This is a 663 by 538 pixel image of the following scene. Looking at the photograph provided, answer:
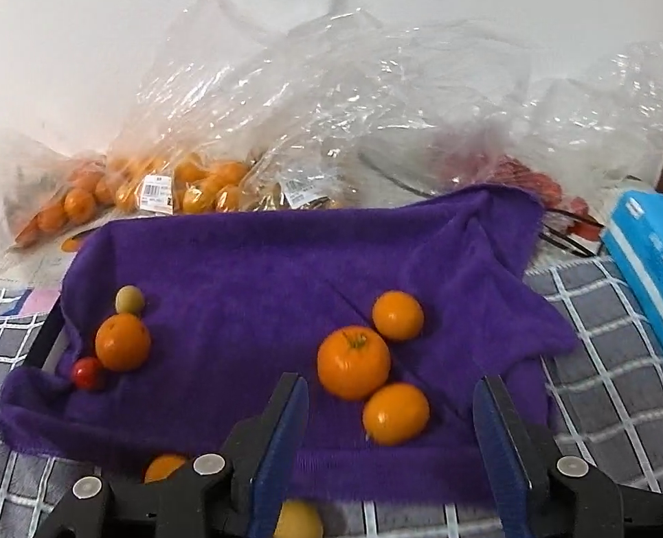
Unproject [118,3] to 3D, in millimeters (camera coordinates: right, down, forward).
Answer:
(-249, -293, 361)

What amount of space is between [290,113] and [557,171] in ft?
0.861

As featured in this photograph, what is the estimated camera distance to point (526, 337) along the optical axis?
219mm

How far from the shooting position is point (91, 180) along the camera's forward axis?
1.446 ft

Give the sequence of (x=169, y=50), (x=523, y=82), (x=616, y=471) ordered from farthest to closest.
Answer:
(x=169, y=50)
(x=523, y=82)
(x=616, y=471)

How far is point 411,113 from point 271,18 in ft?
0.665

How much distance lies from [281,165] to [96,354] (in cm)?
22.1

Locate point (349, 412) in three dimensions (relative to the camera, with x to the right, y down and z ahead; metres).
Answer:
(0.009, 0.082, 0.235)

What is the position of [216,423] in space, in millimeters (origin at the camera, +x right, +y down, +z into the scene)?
(-71, 91, 236)

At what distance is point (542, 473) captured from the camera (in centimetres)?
6.8

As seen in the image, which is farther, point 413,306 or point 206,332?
point 206,332

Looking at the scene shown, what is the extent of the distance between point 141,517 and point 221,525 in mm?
17

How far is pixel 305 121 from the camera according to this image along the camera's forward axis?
35.4cm

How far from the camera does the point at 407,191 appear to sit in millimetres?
366

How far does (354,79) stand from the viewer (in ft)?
1.035

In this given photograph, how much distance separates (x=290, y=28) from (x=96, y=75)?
0.803 feet

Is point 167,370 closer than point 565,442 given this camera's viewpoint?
No

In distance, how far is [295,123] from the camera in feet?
1.182

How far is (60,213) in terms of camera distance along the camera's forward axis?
0.417 metres

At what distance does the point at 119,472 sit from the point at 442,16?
0.475m

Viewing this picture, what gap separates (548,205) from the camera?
338 millimetres

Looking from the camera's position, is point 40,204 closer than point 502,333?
No

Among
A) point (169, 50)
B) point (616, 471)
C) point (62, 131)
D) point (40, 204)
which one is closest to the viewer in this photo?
point (616, 471)
